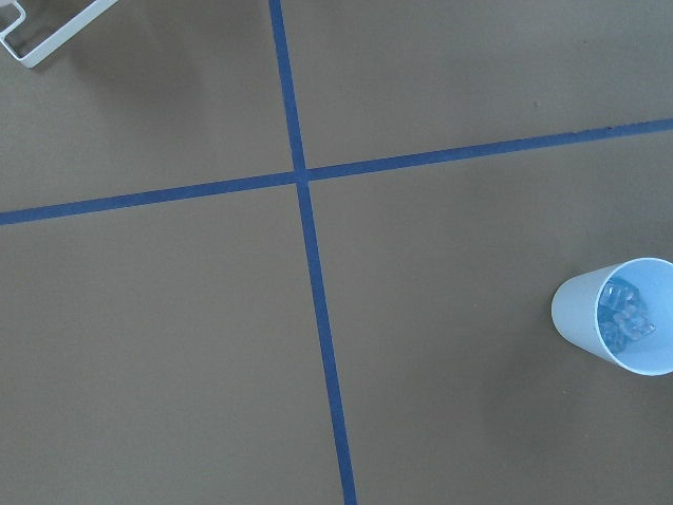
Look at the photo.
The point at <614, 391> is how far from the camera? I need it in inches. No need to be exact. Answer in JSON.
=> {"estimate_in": 16}
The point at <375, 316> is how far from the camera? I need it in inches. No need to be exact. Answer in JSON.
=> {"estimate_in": 16}
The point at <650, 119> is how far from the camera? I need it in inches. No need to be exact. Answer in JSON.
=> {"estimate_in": 16}
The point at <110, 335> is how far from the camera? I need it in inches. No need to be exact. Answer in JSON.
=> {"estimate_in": 15}
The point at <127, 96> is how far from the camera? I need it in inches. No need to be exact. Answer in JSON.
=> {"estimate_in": 16}
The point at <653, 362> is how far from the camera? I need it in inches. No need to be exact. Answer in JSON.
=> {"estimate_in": 13}
